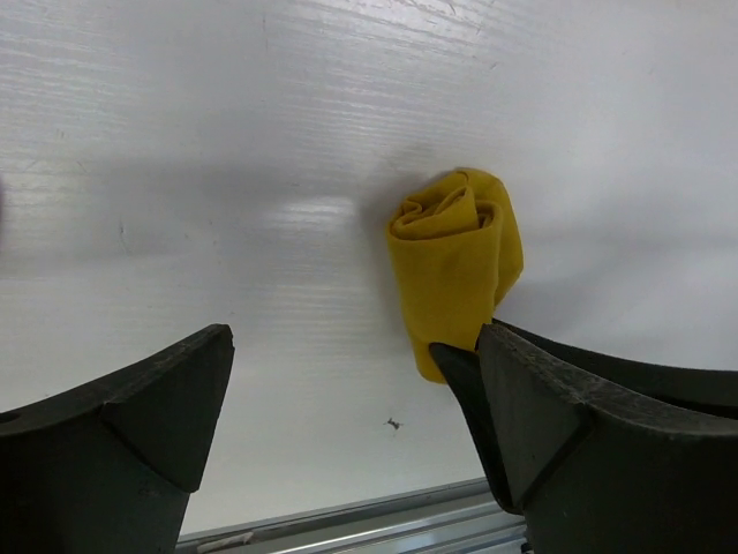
farther from camera: the surface at (188, 411) or the surface at (482, 29)?
Answer: surface at (482, 29)
How far away does the surface at (256, 77) sit from the point where this was shot, in cm? Digits only.
Answer: 15.4
Is distance camera to the surface at (473, 94) smaller than 40 centimeters? Answer yes or no.
Answer: yes
